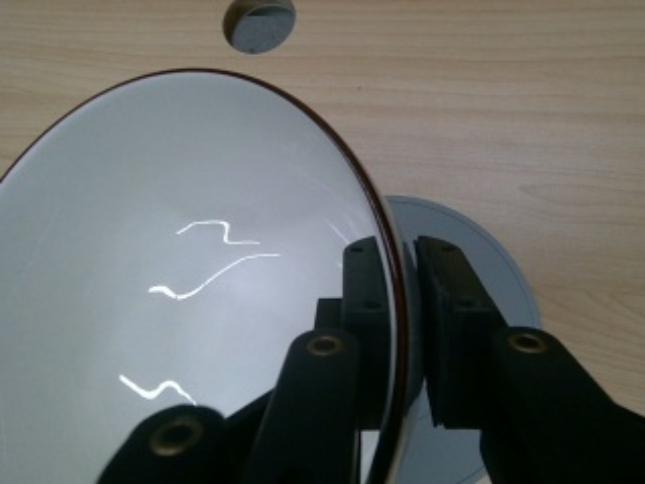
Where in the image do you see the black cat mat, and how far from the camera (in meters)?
There isn't a black cat mat in this view.
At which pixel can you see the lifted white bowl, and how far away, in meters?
(168, 293), 0.177 meters
